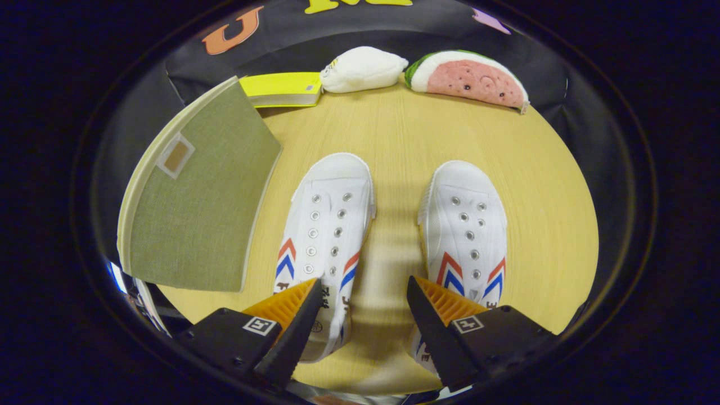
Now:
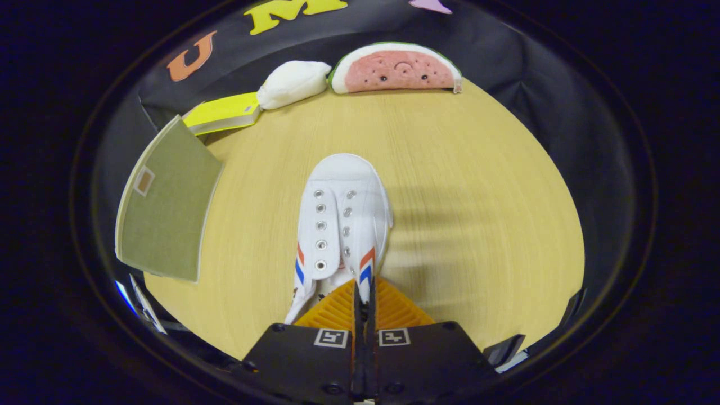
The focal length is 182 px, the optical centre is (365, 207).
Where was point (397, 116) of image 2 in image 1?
[481, 129]
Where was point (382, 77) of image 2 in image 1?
[466, 86]
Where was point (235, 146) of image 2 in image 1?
[293, 127]
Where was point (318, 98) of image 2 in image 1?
[390, 90]
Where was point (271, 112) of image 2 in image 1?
[335, 96]
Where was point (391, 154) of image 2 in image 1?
[487, 168]
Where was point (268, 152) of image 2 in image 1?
[348, 140]
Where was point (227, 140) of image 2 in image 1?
[282, 119]
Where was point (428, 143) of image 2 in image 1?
[511, 162]
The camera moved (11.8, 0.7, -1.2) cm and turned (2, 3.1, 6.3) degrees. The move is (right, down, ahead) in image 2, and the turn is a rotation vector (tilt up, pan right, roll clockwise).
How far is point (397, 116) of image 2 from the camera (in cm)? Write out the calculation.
Match in image 1: (481, 129)
Lens distortion: too large to triangulate
Estimated depth ≈ 26.8 cm
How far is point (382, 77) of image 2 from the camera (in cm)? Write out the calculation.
Match in image 1: (466, 86)
Lens distortion: too large to triangulate
Estimated depth ≈ 26.2 cm
